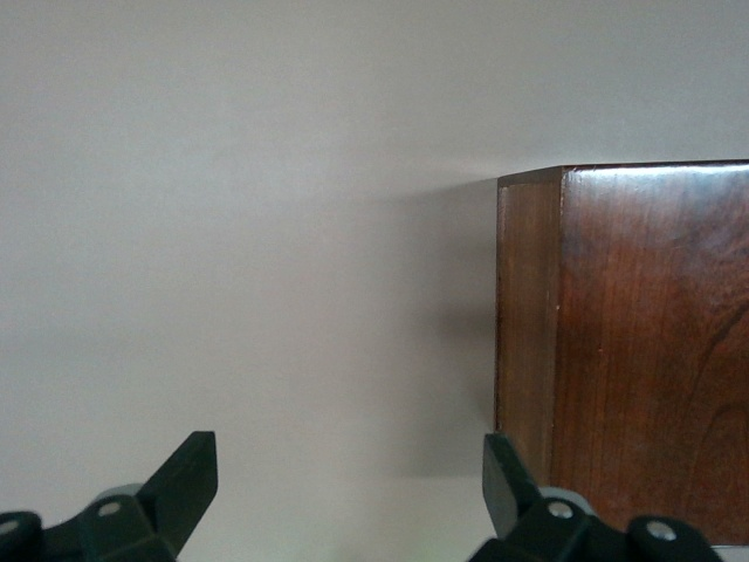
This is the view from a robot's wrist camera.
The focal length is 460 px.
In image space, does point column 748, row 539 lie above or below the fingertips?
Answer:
below
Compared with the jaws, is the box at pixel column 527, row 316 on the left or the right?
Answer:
right
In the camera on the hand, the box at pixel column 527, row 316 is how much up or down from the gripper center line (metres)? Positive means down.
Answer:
-0.005
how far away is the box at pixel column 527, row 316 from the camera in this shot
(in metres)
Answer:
0.457
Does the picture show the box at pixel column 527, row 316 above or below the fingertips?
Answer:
above
